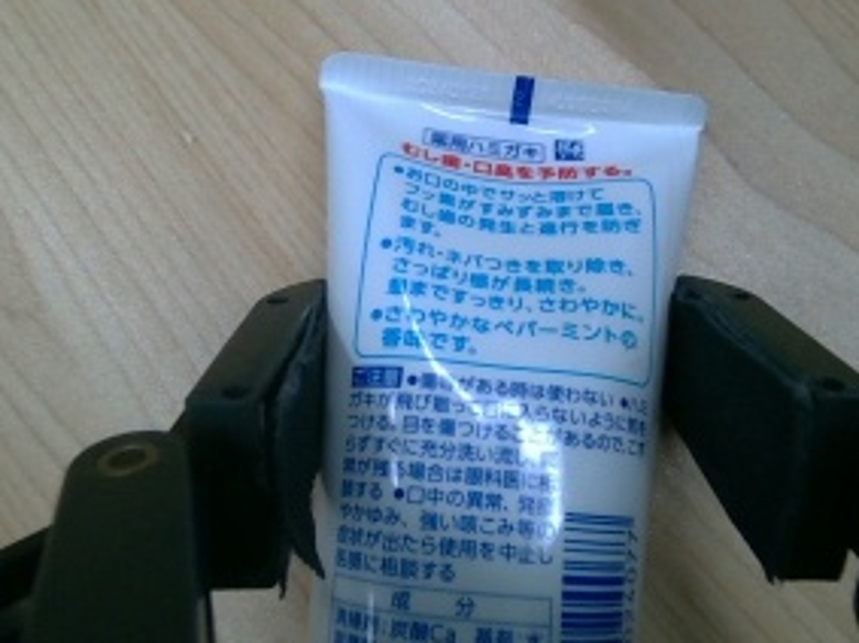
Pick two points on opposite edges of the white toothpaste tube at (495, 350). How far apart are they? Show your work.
True size ≈ 4.4 cm
Opposite edges: (330, 348), (664, 354)
Apparent size = sqrt((664 - 330)^2 + (354 - 348)^2) = 334 px
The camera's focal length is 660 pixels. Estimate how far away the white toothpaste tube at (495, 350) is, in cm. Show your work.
Depth = focal length * true size / apparent size = 660 * 4.4 / 334 = 8.7 cm
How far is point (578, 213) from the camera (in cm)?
8.6
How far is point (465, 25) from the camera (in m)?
0.116
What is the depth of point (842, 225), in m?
0.112
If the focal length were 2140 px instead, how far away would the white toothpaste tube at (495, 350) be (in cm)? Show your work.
Depth = focal length * true size / apparent size = 2140 * 4.4 / 334 = 28.2 cm
